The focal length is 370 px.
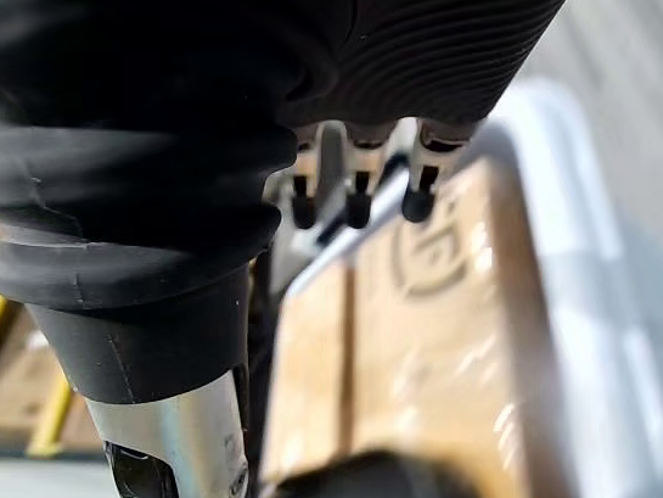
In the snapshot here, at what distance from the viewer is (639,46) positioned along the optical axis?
2.130 ft

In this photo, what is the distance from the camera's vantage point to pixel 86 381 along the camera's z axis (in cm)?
6.2

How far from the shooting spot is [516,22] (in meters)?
0.08

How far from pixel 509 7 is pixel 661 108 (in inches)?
28.15

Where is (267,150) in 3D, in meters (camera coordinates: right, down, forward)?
(-0.011, -0.017, 0.066)

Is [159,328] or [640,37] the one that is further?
[640,37]

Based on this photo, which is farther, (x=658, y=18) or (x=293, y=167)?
(x=658, y=18)

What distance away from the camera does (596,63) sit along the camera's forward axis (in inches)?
27.97

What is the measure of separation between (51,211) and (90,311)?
0.02 meters

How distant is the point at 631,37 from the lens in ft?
2.19

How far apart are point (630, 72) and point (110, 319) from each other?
84.9 cm

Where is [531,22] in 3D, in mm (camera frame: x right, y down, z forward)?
(40, -46, 81)

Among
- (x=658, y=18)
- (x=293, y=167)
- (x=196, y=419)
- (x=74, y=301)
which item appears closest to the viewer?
(x=74, y=301)

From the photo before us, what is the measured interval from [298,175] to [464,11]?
0.257 feet

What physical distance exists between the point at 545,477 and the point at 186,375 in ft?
0.73

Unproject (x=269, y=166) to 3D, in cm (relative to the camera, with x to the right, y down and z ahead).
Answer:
(-1.1, -1.5, 6.9)

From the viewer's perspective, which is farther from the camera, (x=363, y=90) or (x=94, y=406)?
(x=363, y=90)

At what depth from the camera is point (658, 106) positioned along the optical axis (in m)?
0.60

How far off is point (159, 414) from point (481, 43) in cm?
10.1

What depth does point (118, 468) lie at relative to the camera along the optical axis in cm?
7.2

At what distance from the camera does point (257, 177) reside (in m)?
0.07

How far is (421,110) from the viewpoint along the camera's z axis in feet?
0.34

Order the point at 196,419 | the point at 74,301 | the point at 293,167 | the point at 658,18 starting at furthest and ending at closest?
the point at 658,18 → the point at 293,167 → the point at 196,419 → the point at 74,301
